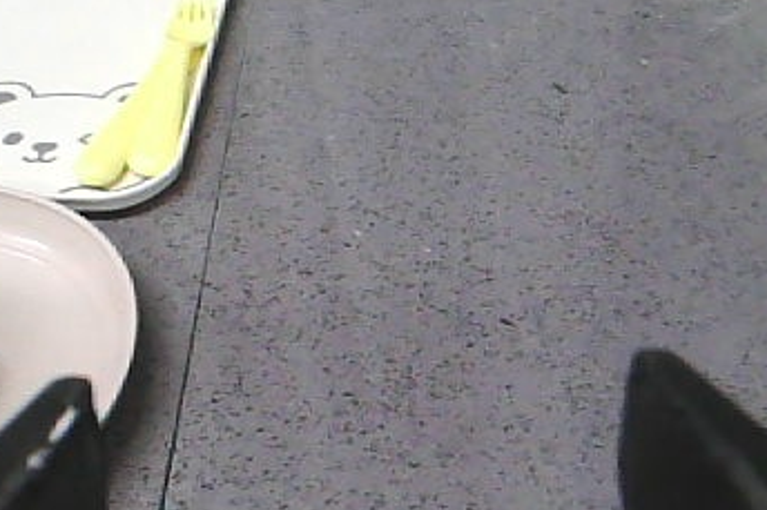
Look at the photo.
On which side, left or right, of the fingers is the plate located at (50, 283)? left
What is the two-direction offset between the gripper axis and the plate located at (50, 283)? 12.7 centimetres to the left, then 13.7 centimetres down
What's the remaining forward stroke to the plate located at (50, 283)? 29.8 centimetres
